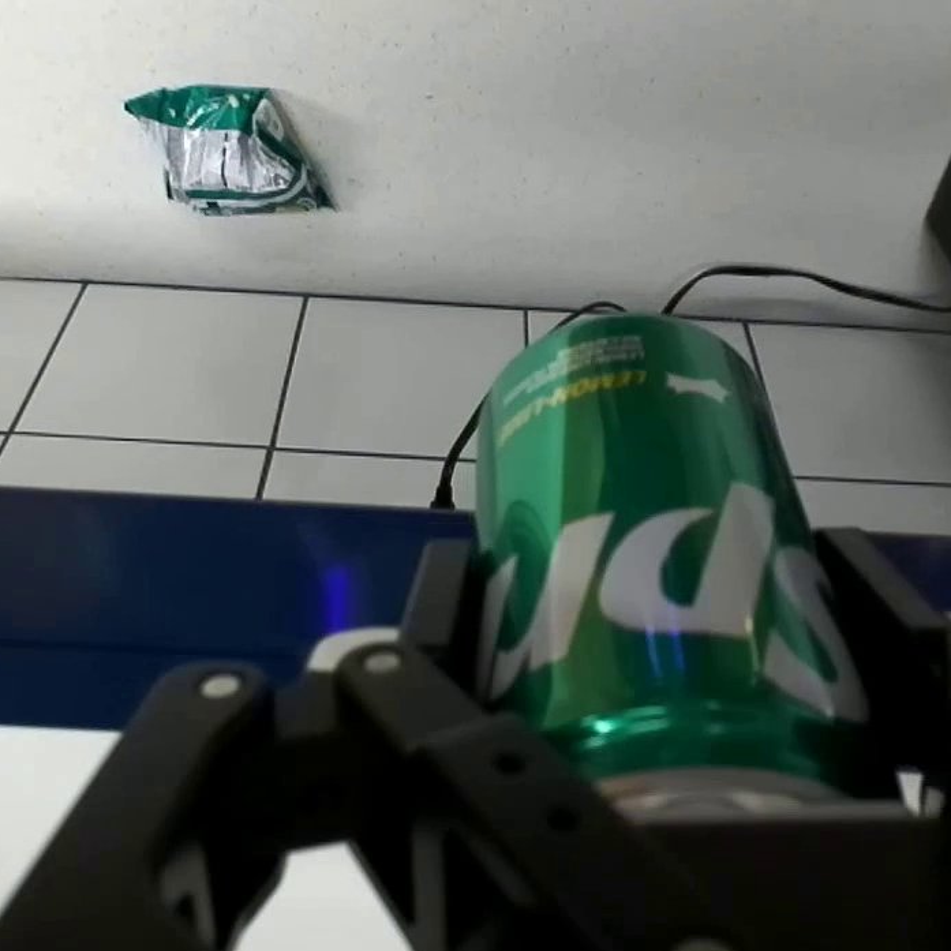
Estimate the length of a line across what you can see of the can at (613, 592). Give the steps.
Real size ≈ 5.2 cm
Opposite edges: (480, 636), (809, 529)
Size in pixels = √((809 − 480)² + (636 − 529)²) = 346 px
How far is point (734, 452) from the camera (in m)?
0.153
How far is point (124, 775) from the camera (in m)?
0.101
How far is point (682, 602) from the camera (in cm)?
13.0
